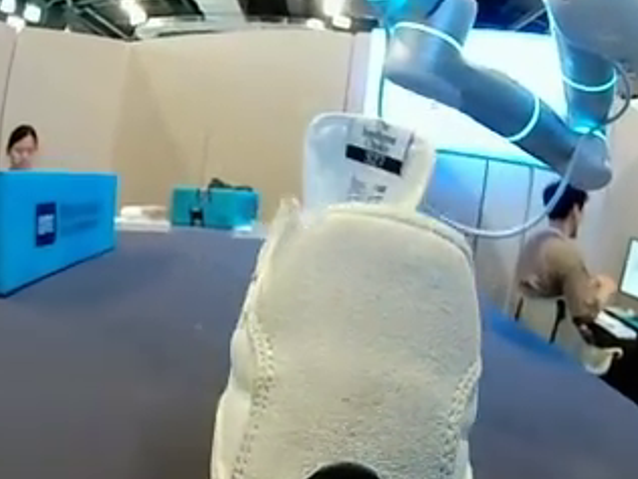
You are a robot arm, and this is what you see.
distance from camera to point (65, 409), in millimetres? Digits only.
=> 199
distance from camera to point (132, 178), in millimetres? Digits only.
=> 2553
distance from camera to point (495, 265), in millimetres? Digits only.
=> 2056
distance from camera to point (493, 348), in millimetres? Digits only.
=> 410
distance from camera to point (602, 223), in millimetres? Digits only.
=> 2146
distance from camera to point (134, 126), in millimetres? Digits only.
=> 2523
